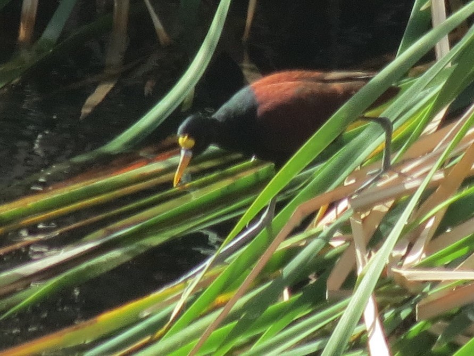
**Question:** Please report the distance between the lens and the bird. Answer in centimetres.
**Answer:** 82.8 centimeters, roughly.

**Question:** would the bird be more than 14 centimeters across
**Answer:** no

